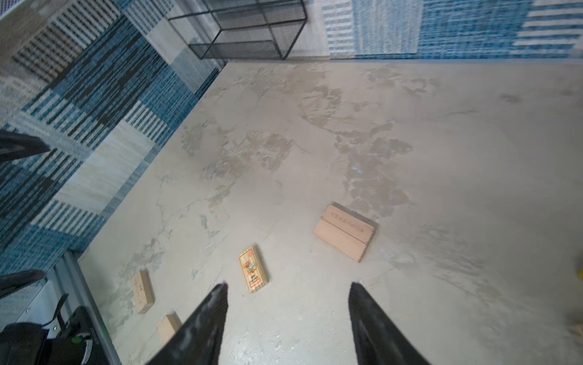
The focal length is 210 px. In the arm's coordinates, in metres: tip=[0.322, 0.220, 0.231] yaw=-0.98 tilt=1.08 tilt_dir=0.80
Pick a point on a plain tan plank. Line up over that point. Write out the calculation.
Plain tan plank: pixel (326, 231)
Going straight down, the gripper lands at: (349, 312)
Gap right in the image: about -0.013 m
Gap up in the image: about 0.097 m
Image right, in the arm's axes = (cos(yaw), sin(yaw)) = (cos(-0.98), sin(-0.98)) = (0.557, -0.830)
Image up, in the arm's axes = (-sin(yaw), cos(yaw)) = (0.830, 0.557)
Move = gap right * image right + gap up * image up = -0.013 * (0.557, -0.830) + 0.097 * (0.830, 0.557) = (0.073, 0.065) m
Goal = tip + move = (0.322, 0.220) + (0.073, 0.065) = (0.395, 0.285) m
Length of the move = sqrt(0.073^2 + 0.065^2) = 0.098 m
Lined up before moving (within 0.02 m)? 0.098 >= 0.02, so no
